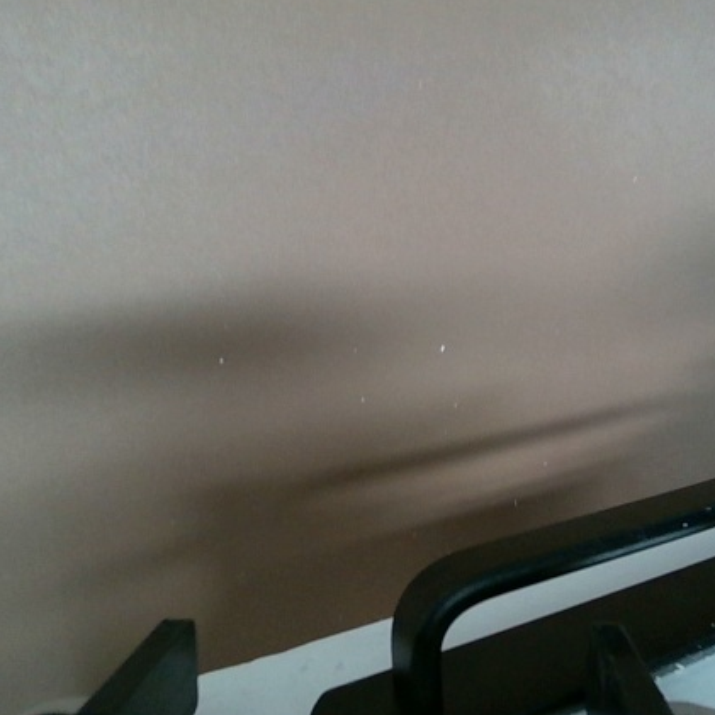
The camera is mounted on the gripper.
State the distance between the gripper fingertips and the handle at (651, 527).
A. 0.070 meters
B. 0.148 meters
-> A
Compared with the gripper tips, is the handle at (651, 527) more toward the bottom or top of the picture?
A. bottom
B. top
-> B
